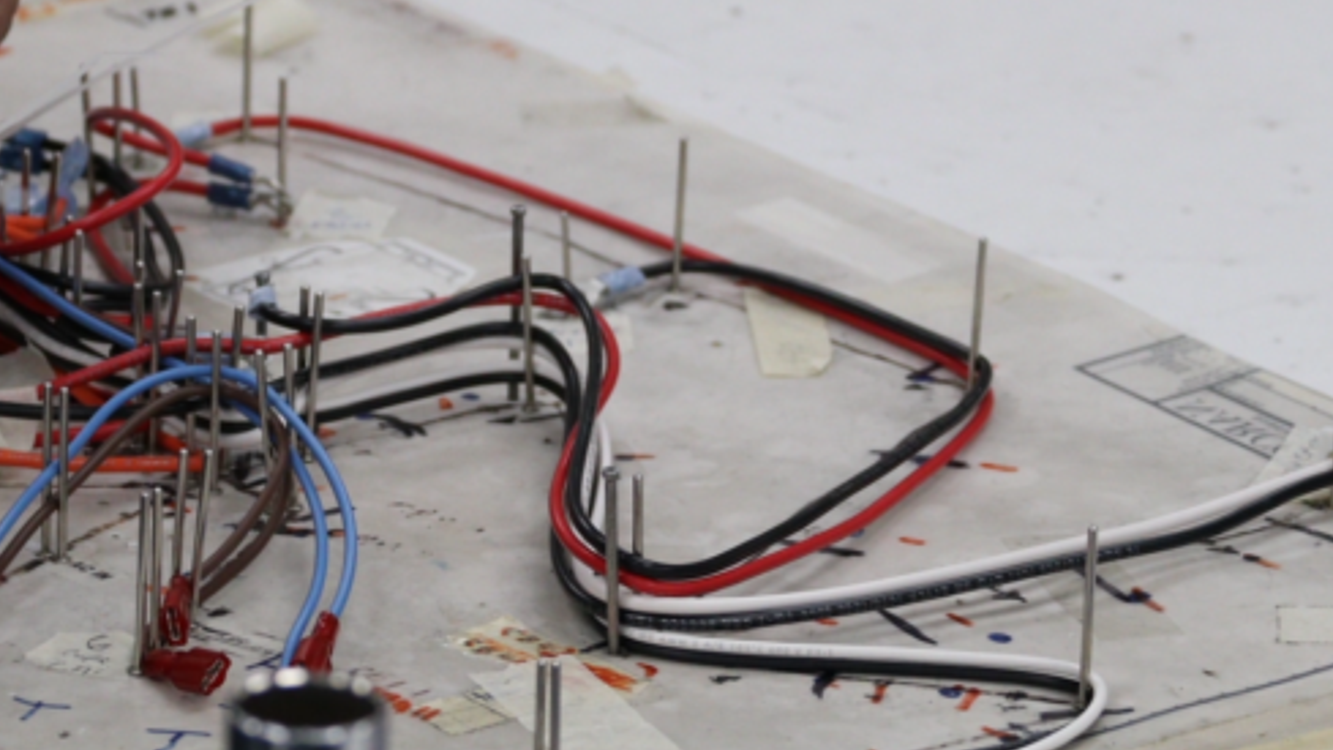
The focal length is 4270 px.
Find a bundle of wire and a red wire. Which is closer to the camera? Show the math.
Bundle of wire: pixel (282, 429), depth ≈ 125.0 cm
Red wire: pixel (691, 252), depth ≈ 141.2 cm
Comparison: 125.0 < 141.2
Closer: bundle of wire
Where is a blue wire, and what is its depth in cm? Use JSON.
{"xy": [102, 424], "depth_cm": 125.4}
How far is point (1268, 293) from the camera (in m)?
1.43
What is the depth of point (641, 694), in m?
1.16
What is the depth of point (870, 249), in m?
1.43
